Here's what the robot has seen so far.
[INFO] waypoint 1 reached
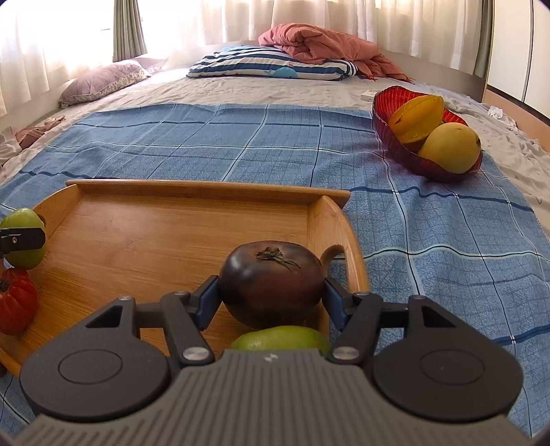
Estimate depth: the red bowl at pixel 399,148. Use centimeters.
approximately 32.7 cm
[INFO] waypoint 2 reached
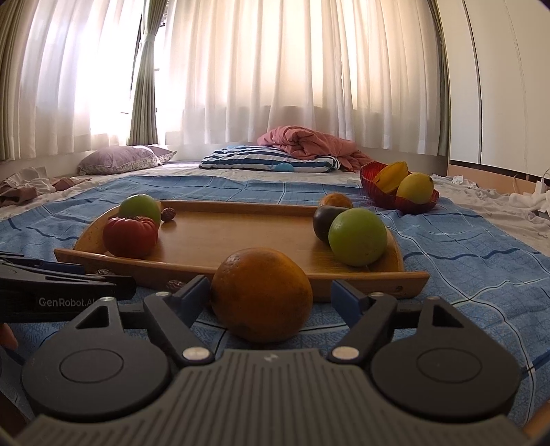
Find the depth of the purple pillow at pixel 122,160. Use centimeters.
approximately 122.7 cm
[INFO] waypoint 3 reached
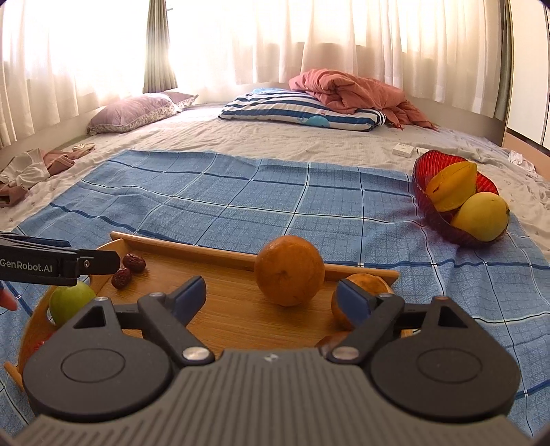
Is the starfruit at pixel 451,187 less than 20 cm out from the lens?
no
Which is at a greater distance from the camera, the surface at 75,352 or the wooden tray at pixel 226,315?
the wooden tray at pixel 226,315
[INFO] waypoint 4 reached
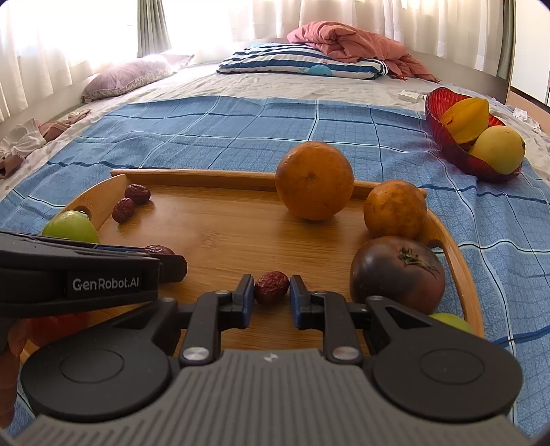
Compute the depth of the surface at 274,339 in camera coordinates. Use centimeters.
approximately 14.6 cm
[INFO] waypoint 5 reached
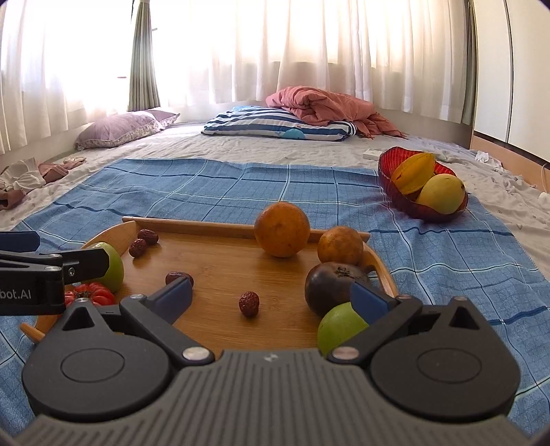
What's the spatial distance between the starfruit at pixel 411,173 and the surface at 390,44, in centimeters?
approximately 136.1 cm
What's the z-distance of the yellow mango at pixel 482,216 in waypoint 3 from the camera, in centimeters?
approximately 28.9 cm
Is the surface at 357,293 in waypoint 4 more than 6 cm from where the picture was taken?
yes
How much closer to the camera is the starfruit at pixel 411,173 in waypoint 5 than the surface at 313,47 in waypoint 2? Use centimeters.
105.7 cm
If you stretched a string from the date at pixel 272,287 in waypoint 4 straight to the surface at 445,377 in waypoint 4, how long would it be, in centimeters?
approximately 11.2 cm
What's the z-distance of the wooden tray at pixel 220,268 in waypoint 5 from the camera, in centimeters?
approximately 29.4 cm
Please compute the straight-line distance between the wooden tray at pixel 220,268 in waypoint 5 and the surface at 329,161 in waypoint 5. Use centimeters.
approximately 56.9 cm
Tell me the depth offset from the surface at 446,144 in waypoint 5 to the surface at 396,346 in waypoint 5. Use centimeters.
approximately -110.5 cm
